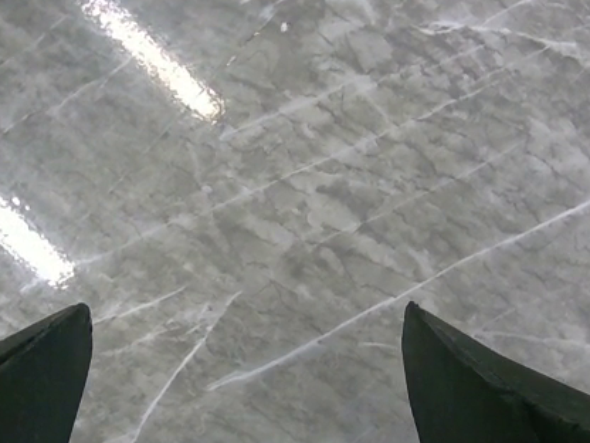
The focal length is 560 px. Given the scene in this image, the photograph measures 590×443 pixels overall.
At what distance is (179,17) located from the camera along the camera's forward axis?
258 millimetres

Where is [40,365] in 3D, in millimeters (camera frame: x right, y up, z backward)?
(-53, -30, -111)

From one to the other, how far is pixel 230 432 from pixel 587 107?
24.1 centimetres

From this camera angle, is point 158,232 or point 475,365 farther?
point 158,232

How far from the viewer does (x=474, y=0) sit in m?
0.281

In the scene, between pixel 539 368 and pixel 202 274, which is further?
pixel 539 368

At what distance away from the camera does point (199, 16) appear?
0.851ft

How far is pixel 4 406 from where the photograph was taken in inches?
3.78

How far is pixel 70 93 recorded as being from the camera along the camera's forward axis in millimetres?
250

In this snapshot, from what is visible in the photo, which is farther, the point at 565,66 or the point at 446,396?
the point at 565,66

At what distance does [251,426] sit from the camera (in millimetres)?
264

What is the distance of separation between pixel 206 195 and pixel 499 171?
0.145 m

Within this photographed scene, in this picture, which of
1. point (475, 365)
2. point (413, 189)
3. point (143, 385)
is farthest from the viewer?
point (413, 189)

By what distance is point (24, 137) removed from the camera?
0.810 feet

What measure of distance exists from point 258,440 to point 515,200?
17.4 cm

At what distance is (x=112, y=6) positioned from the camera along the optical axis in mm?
253

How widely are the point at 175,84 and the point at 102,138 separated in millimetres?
41

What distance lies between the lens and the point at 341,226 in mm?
270

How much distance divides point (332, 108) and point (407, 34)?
0.052 m

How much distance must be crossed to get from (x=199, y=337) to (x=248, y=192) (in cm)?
7.2

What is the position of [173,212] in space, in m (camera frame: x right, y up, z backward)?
(-0.057, 0.004, -0.257)

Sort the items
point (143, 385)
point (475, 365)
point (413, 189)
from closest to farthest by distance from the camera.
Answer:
1. point (475, 365)
2. point (143, 385)
3. point (413, 189)

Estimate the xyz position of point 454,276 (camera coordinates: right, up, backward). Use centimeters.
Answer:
(7.9, -2.7, -28.0)
